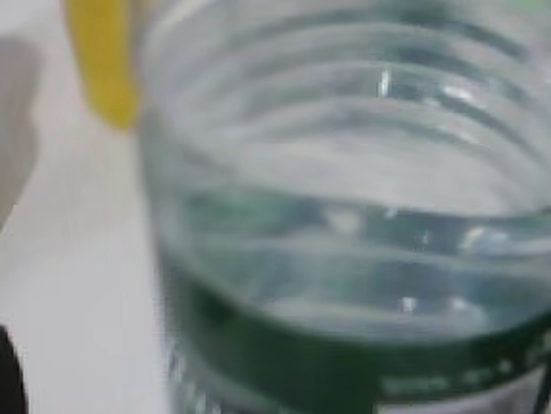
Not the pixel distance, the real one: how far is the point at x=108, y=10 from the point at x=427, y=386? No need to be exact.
approx 6 in
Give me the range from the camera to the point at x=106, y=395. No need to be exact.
The depth is 7 in.
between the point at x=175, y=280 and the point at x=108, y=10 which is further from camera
The point at x=108, y=10 lies farther out.
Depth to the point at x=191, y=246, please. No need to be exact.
Roughly 4 in from the viewpoint.
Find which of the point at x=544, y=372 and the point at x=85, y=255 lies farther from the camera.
The point at x=85, y=255 is the farther one.
